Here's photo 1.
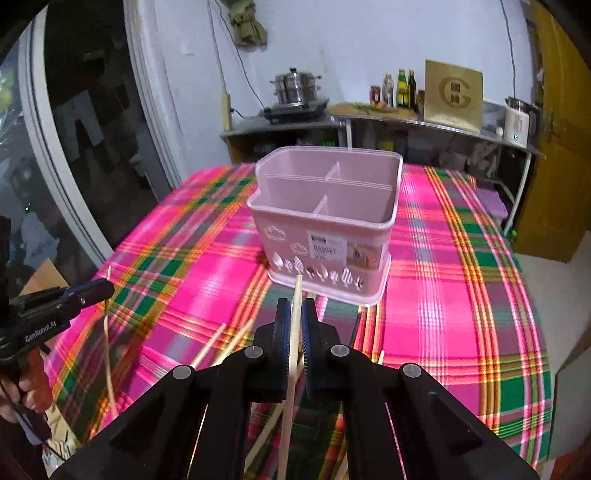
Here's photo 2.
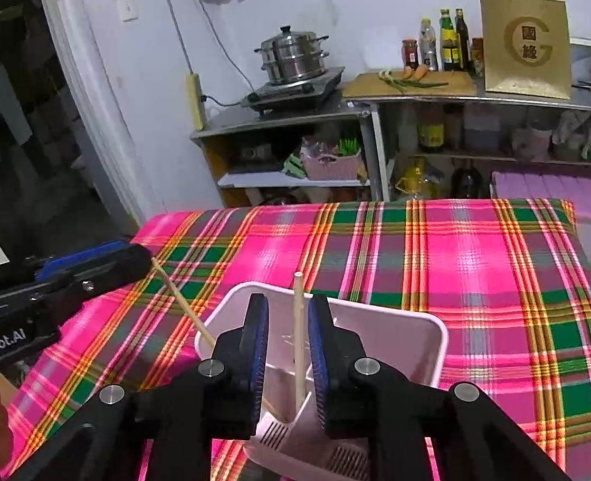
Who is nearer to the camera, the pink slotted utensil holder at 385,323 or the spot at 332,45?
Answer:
pink slotted utensil holder at 385,323
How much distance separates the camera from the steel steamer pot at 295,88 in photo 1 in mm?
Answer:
1087
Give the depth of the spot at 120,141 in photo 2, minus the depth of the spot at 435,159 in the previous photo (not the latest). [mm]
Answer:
-172
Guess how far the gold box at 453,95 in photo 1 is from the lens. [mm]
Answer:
698
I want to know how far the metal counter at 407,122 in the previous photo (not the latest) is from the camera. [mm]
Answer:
860
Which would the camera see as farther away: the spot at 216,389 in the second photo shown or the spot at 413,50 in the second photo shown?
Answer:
spot at 413,50 in the second photo shown
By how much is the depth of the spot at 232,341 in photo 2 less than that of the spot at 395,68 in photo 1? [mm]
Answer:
941
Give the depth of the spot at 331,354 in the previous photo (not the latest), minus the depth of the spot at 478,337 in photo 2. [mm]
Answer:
-208
